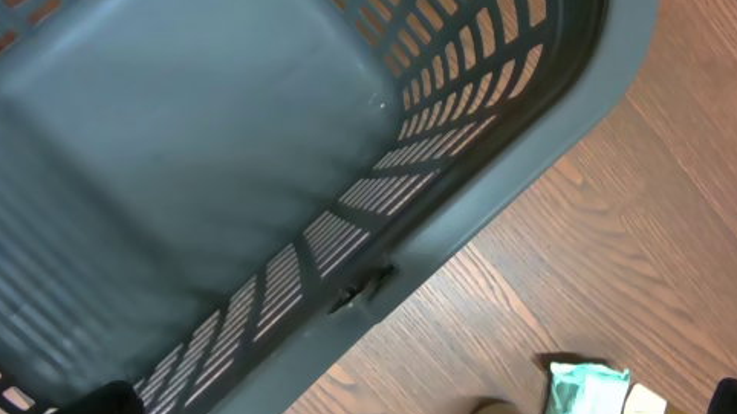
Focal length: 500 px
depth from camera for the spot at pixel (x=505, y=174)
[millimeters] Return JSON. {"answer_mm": 163}
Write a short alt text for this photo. A dark grey plastic basket with slotted sides sits on a wood-look floor, with a few small items beside it at the bottom of the view.
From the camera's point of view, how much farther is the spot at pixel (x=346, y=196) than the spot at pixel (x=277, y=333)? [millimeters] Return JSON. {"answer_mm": 220}
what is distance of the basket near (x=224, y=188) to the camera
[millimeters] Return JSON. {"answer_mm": 400}
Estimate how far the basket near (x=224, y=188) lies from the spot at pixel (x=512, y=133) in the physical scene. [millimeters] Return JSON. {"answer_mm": 283}
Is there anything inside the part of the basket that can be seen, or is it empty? The visible part of the basket looks empty.
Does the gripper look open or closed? Open, with its fingertips wide apart
